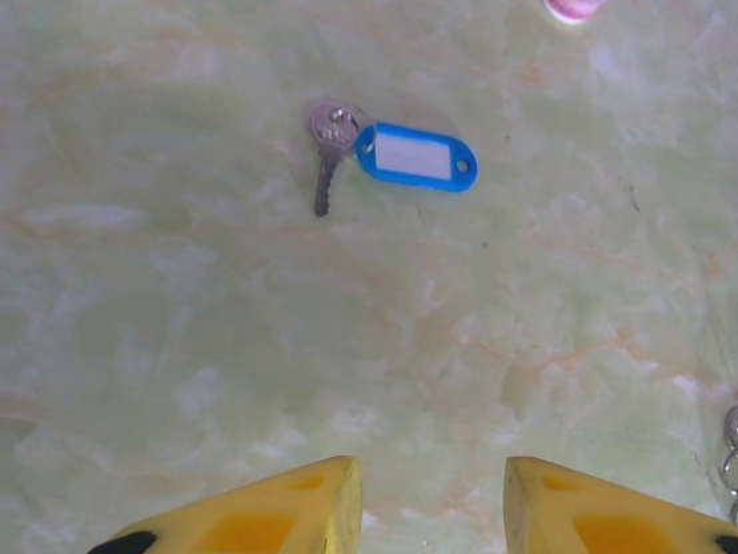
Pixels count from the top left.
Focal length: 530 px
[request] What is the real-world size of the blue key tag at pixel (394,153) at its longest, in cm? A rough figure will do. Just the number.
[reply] 5
